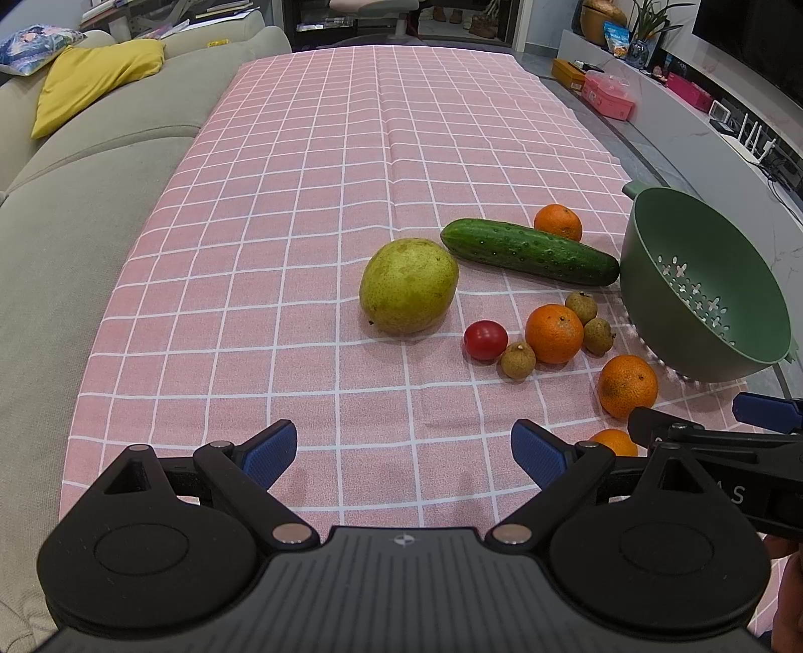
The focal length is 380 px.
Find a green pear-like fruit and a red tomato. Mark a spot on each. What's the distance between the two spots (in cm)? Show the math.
Green pear-like fruit: at (407, 286), depth ≈ 23.0 cm
Red tomato: at (484, 339), depth ≈ 25.0 cm
Gap across the image ≈ 6.2 cm
Depth gap = 25.0 - 23.0 = 2.0 cm
Total distance = sqrt(gap across the image^2 + depth gap^2) = sqrt(6.2^2 + 2.0^2) = 6.5 cm
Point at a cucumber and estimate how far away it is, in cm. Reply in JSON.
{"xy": [527, 248], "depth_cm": 28.5}
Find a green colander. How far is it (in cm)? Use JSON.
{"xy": [667, 236], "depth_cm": 31.2}
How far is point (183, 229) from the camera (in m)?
0.334
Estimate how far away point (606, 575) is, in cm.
4.4
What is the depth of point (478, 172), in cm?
39.4
